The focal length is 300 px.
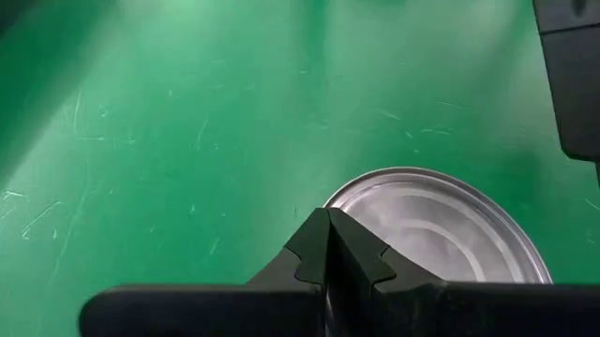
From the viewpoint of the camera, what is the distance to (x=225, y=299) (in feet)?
0.11

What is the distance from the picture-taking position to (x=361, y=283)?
0.211 feet

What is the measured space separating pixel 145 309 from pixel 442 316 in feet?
0.11

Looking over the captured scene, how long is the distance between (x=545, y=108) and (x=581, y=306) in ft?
0.57

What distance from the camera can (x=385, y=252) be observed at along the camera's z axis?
0.233ft

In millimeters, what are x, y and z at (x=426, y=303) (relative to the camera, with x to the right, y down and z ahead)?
(16, 17, 39)

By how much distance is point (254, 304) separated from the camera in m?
0.03

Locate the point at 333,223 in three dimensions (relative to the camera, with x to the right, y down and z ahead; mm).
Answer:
(9, 16, 90)

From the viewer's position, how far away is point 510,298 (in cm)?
3.4

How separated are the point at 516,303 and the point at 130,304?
0.04 m

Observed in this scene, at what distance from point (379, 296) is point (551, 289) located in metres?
0.03

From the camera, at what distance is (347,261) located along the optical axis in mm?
75

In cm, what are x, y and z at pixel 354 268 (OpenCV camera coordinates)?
(1.2, 2.2, 6.9)

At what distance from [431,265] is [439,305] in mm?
91

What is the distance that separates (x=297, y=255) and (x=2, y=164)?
152 millimetres

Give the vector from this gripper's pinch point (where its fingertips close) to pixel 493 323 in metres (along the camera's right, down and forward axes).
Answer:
(0.012, -0.001, -0.074)

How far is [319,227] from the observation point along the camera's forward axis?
87 mm

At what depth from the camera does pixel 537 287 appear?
0.117 ft

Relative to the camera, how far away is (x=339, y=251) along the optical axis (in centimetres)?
8.1

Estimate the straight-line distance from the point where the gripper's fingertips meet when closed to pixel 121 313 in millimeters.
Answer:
81

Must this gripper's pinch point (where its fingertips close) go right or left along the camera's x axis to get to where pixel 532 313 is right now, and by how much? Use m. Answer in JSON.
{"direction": "right", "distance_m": 0.017}
